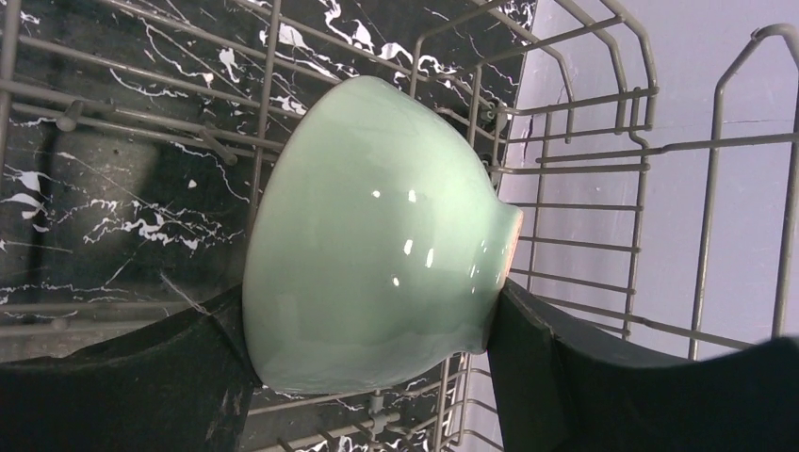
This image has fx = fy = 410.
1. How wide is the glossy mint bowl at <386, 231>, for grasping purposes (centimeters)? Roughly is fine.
7 cm.
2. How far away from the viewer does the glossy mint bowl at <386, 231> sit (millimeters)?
103 mm.
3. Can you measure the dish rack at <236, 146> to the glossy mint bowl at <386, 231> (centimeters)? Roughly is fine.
20 cm.
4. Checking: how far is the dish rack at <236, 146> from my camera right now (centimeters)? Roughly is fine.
26 cm.
